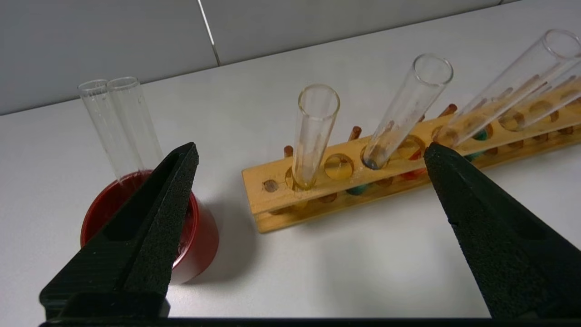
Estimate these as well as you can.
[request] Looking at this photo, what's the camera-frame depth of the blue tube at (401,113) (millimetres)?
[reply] 152
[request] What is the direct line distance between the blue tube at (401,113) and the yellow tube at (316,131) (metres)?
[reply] 0.05
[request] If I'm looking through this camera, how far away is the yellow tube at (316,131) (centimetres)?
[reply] 15
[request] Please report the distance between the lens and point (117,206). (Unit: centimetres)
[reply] 22
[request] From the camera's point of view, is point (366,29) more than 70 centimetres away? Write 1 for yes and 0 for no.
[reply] 0
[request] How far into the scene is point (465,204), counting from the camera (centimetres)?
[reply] 9
